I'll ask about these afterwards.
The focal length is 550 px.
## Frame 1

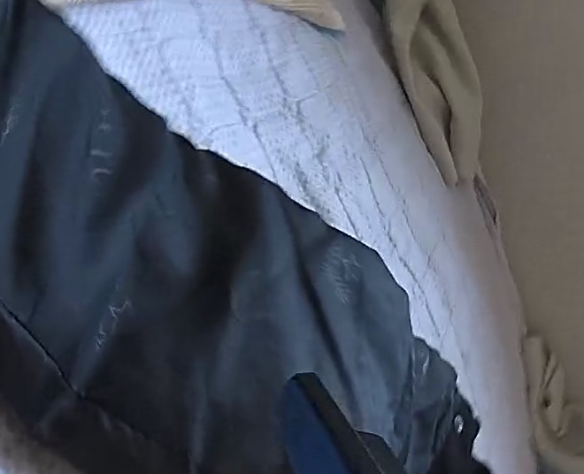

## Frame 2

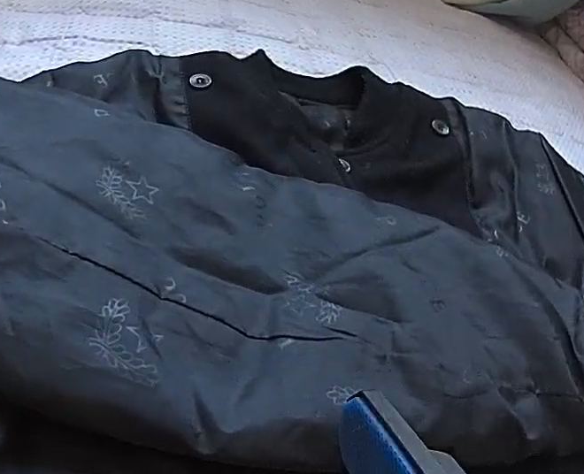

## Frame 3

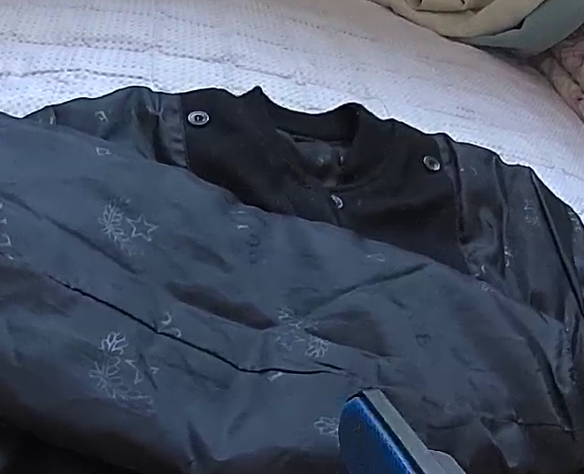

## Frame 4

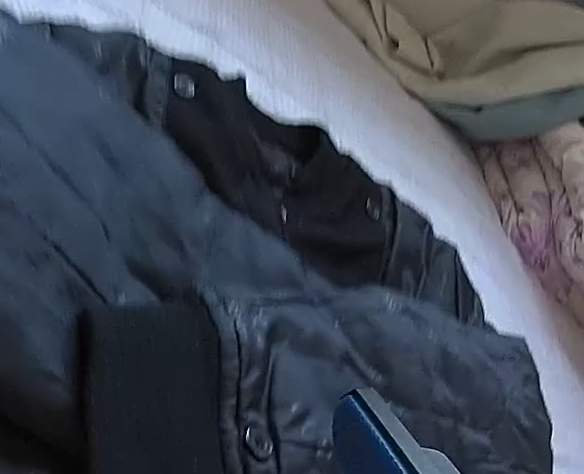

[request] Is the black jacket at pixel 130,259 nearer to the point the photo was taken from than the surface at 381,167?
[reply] Yes.
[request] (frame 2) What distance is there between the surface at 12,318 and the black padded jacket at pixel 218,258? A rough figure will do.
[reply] Close to 99 mm.
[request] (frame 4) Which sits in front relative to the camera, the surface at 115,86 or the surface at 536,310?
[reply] The surface at 115,86 is closer.
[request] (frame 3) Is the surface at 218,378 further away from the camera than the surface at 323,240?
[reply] No.
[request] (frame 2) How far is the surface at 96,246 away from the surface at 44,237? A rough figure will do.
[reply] Looks like 22 mm.
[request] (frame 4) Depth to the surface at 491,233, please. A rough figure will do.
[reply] About 763 mm.
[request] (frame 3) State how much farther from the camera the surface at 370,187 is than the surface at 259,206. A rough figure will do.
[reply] 67 mm more distance.
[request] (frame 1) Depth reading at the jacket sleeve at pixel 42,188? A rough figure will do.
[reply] Roughly 172 mm.
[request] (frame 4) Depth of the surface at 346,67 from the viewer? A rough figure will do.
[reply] Roughly 713 mm from the viewpoint.
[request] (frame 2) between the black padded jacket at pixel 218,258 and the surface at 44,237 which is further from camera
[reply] Farther: the black padded jacket at pixel 218,258
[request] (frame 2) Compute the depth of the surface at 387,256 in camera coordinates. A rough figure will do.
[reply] Close to 269 mm.
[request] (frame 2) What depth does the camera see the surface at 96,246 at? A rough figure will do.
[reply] Its depth is about 214 mm.
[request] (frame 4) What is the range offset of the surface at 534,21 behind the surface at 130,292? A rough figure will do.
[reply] Depth difference is 654 mm.
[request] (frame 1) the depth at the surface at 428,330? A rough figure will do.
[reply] 568 mm.
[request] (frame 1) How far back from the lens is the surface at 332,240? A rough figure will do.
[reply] The surface at 332,240 sits about 290 mm away.
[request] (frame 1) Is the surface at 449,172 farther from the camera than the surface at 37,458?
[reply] Yes.
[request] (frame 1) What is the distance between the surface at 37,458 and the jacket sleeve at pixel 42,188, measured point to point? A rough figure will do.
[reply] Estimated: 105 mm.
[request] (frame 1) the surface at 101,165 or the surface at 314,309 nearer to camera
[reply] That would be the surface at 101,165.
